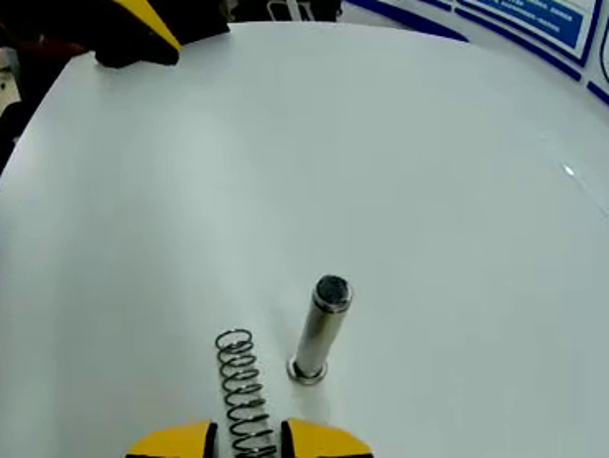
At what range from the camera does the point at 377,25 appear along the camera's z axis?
3.169m

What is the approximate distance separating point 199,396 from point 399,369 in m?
0.086

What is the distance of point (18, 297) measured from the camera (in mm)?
138

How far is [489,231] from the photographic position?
8.52 inches

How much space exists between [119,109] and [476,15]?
2.733 m

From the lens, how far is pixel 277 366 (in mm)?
137

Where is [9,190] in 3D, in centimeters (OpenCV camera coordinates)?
(-22.7, -3.7, 19.8)

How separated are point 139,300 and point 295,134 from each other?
0.179 m

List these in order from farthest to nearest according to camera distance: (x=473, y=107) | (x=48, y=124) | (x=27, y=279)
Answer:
(x=473, y=107) > (x=48, y=124) > (x=27, y=279)

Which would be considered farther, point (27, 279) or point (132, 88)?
point (132, 88)

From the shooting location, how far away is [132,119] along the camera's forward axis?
27.6 cm

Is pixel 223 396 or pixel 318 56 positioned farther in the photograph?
pixel 318 56

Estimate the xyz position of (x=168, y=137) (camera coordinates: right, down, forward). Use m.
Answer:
(-0.105, -0.075, 0.254)

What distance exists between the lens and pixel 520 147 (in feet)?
1.083

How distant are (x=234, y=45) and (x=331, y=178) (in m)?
0.348

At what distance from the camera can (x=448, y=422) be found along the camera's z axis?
125 millimetres

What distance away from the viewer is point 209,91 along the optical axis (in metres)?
0.324

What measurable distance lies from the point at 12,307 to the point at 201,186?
137 mm

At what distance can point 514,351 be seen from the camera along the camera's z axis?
0.500ft

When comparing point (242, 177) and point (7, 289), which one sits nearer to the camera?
point (7, 289)

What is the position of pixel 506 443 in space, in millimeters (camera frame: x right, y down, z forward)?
(98, 93, 117)

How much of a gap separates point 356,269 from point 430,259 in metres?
0.047

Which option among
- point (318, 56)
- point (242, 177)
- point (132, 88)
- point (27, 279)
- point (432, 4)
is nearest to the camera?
point (27, 279)
